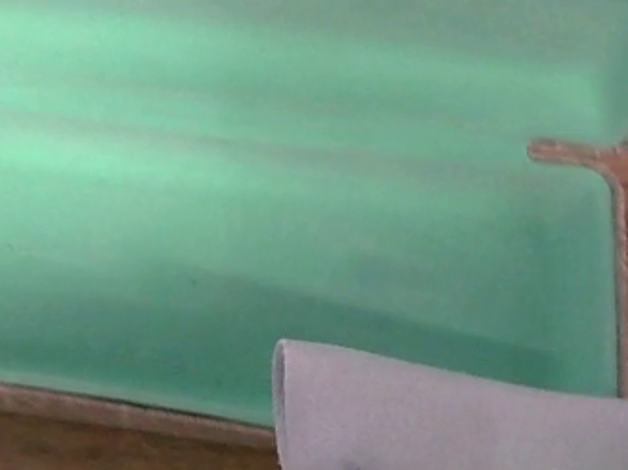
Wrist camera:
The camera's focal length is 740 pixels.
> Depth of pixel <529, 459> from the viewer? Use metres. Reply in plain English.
0.106 m from the camera.
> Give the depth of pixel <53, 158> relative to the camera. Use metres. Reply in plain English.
About 0.172 m.
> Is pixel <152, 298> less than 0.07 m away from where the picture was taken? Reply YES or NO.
NO
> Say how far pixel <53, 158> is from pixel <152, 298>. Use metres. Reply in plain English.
The distance is about 0.042 m.
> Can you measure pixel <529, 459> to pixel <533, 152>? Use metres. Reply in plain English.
0.072 m
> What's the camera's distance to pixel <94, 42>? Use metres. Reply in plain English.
The camera is 0.153 m from pixel <94, 42>.
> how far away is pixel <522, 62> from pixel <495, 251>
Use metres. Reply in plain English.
I get 0.043 m.
